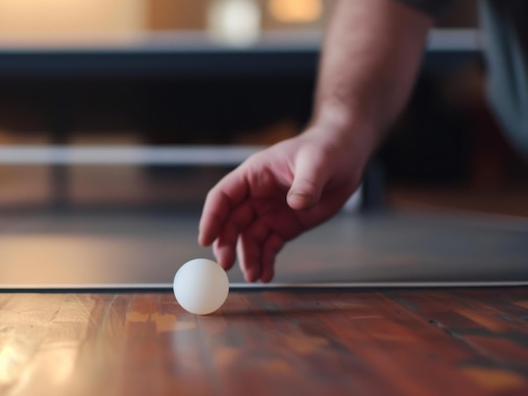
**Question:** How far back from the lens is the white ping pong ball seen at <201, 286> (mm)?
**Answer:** It's about 712 millimetres away.

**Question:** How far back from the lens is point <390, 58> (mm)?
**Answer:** It's about 975 millimetres away.

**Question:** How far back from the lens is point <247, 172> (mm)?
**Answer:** It's about 804 millimetres away.

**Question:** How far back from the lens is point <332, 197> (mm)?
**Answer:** It's about 860 millimetres away.

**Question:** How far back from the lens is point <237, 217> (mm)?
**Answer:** It's about 813 millimetres away.

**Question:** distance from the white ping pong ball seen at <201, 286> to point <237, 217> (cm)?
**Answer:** It's about 11.4 centimetres.

